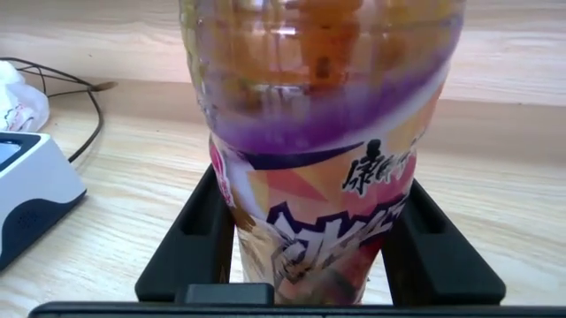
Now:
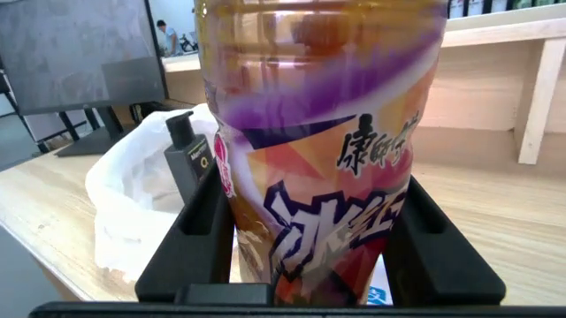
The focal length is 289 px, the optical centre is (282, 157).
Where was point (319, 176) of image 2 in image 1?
moved
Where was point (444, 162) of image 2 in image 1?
[190, 118]
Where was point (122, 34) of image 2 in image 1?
out of view
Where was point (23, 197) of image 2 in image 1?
out of view
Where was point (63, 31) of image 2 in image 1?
out of view
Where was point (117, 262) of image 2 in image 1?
out of view
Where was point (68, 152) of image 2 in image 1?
out of view
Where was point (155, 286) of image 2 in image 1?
on the gripper
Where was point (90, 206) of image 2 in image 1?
out of view
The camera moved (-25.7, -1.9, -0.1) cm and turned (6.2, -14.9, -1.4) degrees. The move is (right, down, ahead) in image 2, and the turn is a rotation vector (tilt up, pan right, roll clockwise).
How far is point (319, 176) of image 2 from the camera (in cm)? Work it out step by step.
Same point in image 1: it moved, so can't triangulate
Depth by eye ~ 6.7 cm
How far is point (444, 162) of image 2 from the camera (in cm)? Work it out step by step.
Same point in image 1: (190, 118)
Lens distortion: small
Without the rotation = (190, 118) rotated by (-6.2, 14.9, 1.4) degrees = (269, 150)
Parallax in x = 269 - 444 = -175 px
Pixels from centre = 269 - 282 = -13 px
Depth = (focal length * move right - pixels from centre * move ahead) / parallax = (289 * (-25.7) - (-13) * (-0.1)) / (-175) = (-7427.3 - 1.3) / (-175) = -7428.6 / (-175) = 42.4 cm
